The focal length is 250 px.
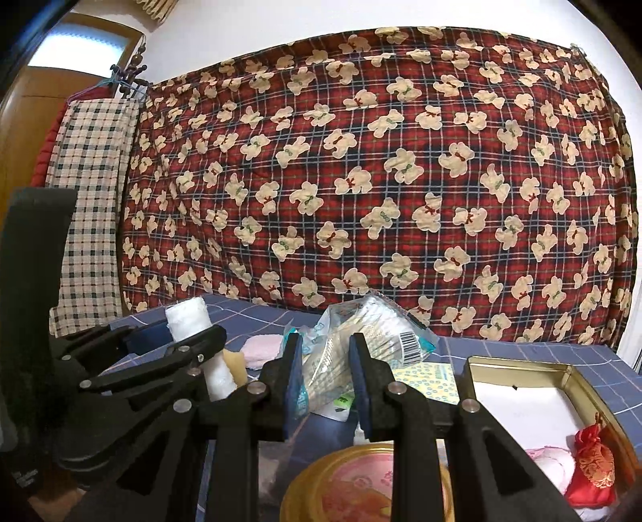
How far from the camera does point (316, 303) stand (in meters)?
0.543

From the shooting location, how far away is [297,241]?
1.712ft

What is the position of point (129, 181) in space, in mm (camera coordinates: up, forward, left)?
(379, 698, 772)

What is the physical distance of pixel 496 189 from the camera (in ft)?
1.255

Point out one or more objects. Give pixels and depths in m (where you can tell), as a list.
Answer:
- red pouch [594,469]
- pink cloth [261,349]: 0.319 m
- yellow sponge [236,361]: 0.270 m
- round gold lid [349,490]
- gold tin box [522,370]: 0.243 m

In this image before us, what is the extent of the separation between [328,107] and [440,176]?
29.5cm

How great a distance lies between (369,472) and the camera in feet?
0.385

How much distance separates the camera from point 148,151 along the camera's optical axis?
66.9 cm

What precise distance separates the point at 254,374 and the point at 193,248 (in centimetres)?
51.8

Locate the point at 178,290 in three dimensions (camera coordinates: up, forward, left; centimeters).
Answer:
(-4.6, 70.3, 47.3)

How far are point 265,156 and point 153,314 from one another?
43.6cm

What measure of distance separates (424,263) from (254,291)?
40.6 cm

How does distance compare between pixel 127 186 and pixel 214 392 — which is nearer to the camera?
pixel 214 392

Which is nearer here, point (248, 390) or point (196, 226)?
point (248, 390)

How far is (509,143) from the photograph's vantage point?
1.130 ft

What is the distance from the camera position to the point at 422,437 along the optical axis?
53mm

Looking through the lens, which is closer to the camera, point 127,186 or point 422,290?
point 422,290

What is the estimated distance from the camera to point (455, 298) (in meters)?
0.455
